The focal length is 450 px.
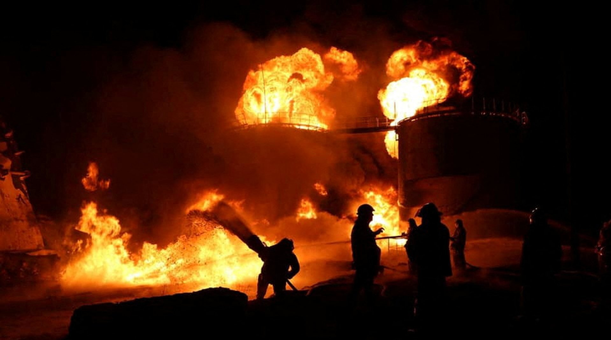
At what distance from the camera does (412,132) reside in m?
23.6

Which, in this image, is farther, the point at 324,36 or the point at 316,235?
the point at 324,36

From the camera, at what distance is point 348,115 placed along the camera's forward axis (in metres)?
36.5

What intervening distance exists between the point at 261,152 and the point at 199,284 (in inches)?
498

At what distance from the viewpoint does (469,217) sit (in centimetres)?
2169

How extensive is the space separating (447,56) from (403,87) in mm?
3748

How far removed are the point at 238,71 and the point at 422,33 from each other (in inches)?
568

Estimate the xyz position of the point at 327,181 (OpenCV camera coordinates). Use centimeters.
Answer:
(154, 80, 3117)

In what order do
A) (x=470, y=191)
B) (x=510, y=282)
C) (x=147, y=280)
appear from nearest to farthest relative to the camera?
(x=510, y=282) → (x=147, y=280) → (x=470, y=191)

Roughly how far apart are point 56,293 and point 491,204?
19225mm

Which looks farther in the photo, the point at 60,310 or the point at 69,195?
the point at 69,195

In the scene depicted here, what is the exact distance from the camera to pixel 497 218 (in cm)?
2125

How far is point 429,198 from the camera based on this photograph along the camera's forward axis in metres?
23.2

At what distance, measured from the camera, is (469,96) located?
99.9 feet

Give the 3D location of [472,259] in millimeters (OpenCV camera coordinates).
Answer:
(6314, 3374, 16859)

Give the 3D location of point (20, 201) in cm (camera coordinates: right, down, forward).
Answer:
(-1171, 131, 1831)

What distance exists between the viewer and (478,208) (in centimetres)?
2181

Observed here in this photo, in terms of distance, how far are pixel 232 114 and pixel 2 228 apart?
1897 centimetres

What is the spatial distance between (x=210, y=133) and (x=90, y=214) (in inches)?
352

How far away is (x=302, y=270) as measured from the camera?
1762 cm

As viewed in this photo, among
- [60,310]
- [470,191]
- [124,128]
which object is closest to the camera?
[60,310]

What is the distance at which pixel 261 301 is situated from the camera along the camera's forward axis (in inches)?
328

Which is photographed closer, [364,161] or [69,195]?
[69,195]
